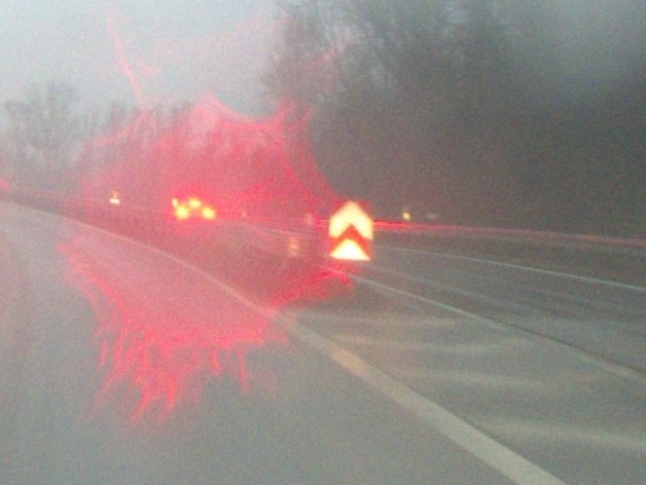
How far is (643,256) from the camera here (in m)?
30.2

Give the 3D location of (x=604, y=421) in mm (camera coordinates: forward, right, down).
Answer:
(10060, 1730, 1052)

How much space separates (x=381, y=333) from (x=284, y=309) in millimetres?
1325

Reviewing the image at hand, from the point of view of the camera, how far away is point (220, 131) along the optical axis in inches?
833

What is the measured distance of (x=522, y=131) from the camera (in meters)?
21.4

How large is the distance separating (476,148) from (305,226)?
2.47m

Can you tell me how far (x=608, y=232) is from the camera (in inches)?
1198

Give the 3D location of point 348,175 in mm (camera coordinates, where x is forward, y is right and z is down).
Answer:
(21333, 337, -854)

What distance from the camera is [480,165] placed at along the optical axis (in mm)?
21320

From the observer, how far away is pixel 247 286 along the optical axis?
69.7ft

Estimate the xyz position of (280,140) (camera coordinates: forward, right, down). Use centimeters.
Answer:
(2120, -58, -130)

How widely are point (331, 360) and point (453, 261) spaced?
6.76 feet

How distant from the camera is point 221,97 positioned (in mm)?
21172

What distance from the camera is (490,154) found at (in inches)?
841

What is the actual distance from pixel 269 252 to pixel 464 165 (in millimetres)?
2844

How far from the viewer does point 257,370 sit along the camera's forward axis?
21222 millimetres

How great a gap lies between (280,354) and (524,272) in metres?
3.38

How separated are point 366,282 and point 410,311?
27.1 inches
